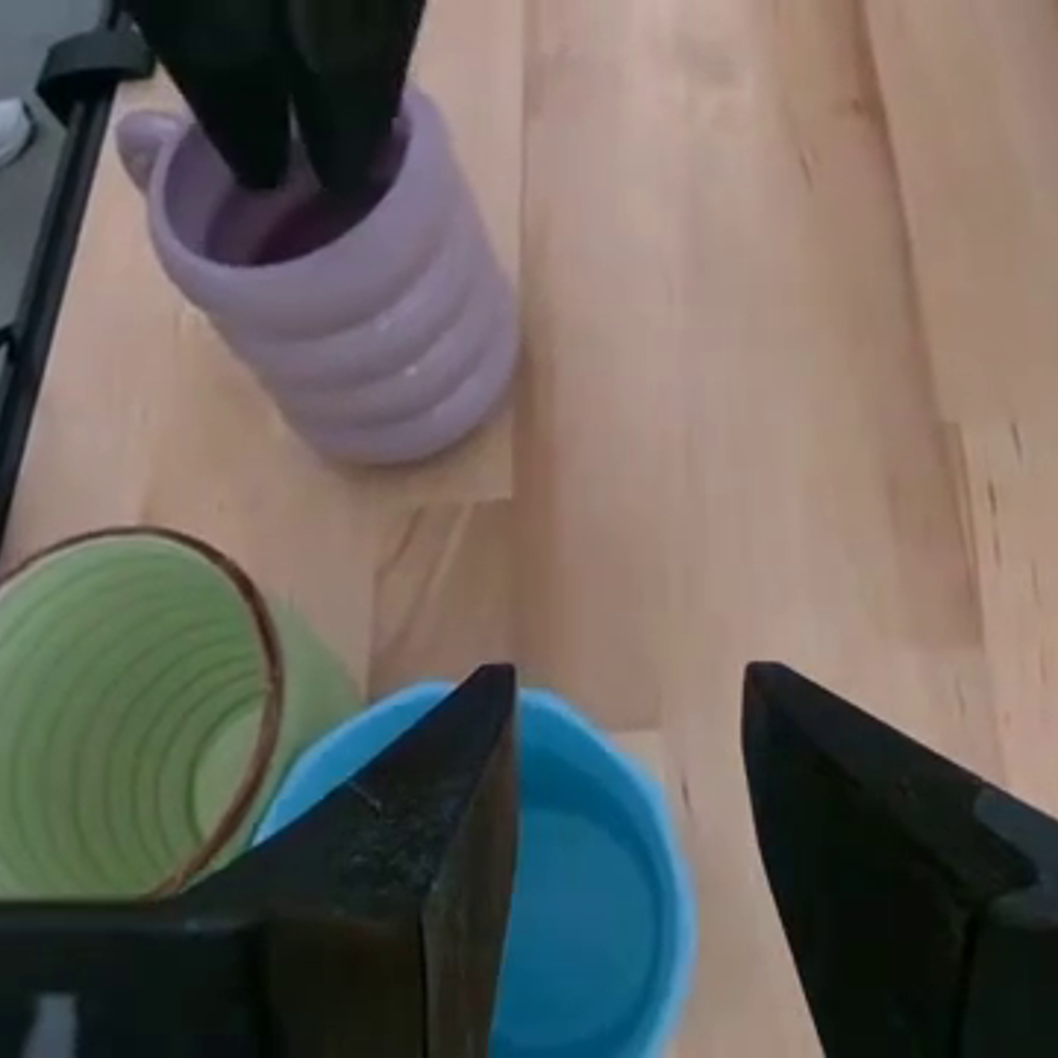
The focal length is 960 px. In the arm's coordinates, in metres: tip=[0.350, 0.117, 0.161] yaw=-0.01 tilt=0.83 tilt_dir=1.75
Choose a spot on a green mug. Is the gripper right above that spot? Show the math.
Green mug: at (136, 686)
Spot straight below the gripper: (717, 872)
Gap right in the picture ~ -0.146 m
Gap up in the picture ~ 0.044 m
Picture right, in the arm's axes = (cos(yaw), sin(yaw)) = (cos(-0.01), sin(-0.01)) = (1.000, -0.010)
Picture up, in the arm's axes = (-sin(yaw), cos(yaw)) = (0.010, 1.000)
Move = gap right * picture right + gap up * picture up = -0.146 * (1.000, -0.010) + 0.044 * (0.010, 1.000) = (-0.146, 0.045) m
New position = tip + move = (0.350, 0.117) + (-0.146, 0.045) = (0.204, 0.162) m
Length of the move = sqrt((-0.146)**2 + 0.045**2) = 0.153 m
Lined up (within 0.02 m)? 0.153 >= 0.02, so no
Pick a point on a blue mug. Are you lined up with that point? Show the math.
Blue mug: at (601, 921)
Spot straight below the gripper: (717, 872)
Gap right in the picture ~ -0.032 m
Gap up in the picture ~ -0.012 m
Picture right, in the arm's axes = (cos(yaw), sin(yaw)) = (cos(-0.01), sin(-0.01)) = (1.000, -0.010)
Picture up, in the arm's axes = (-sin(yaw), cos(yaw)) = (0.010, 1.000)
Move = gap right * picture right + gap up * picture up = -0.032 * (1.000, -0.010) + (-0.012) * (0.010, 1.000) = (-0.032, -0.012) m
New position = tip + move = (0.350, 0.117) + (-0.032, -0.012) = (0.318, 0.105) m
Length of the move = sqrt((-0.032)**2 + (-0.012)**2) = 0.034 m
Lined up (within 0.02 m)? 0.034 >= 0.02, so no
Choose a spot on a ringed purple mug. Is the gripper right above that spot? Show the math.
Ringed purple mug: at (354, 292)
Spot straight below the gripper: (717, 872)
Gap right in the picture ~ -0.078 m
Gap up in the picture ~ 0.133 m
Picture right, in the arm's axes = (cos(yaw), sin(yaw)) = (cos(-0.01), sin(-0.01)) = (1.000, -0.010)
Picture up, in the arm's axes = (-sin(yaw), cos(yaw)) = (0.010, 1.000)
Move = gap right * picture right + gap up * picture up = -0.078 * (1.000, -0.010) + 0.133 * (0.010, 1.000) = (-0.077, 0.134) m
New position = tip + move = (0.350, 0.117) + (-0.077, 0.134) = (0.273, 0.251) m
Length of the move = sqrt((-0.077)**2 + 0.134**2) = 0.155 m
Lined up (within 0.02 m)? 0.155 >= 0.02, so no
